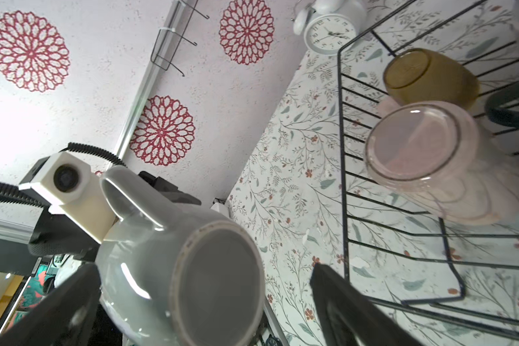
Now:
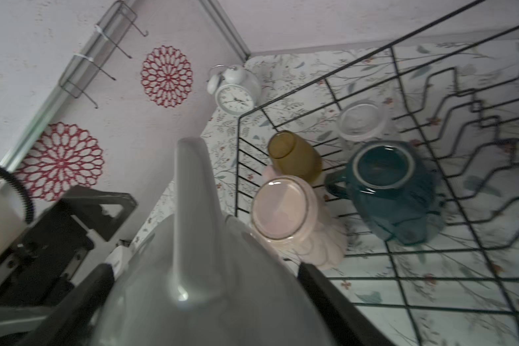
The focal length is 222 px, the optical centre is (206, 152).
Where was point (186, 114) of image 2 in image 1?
[269, 68]
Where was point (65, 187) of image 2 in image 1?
[167, 152]
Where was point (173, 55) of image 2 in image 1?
[250, 4]
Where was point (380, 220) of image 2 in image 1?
out of view
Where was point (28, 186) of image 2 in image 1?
[140, 153]
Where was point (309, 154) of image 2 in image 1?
[455, 75]
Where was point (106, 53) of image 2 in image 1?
[185, 20]
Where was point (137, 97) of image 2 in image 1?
[218, 59]
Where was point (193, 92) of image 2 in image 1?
[275, 42]
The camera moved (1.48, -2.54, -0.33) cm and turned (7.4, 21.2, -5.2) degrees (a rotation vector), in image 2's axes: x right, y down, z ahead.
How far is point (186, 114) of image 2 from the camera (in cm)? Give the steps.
Match in image 1: (269, 68)
Lens distortion: small, but non-square pixels can throw off triangulation
Depth by eye: about 75.0 cm
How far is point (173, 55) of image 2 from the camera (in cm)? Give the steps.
Match in image 1: (250, 4)
Lens distortion: small, but non-square pixels can throw off triangulation
Depth by eye: about 67.5 cm
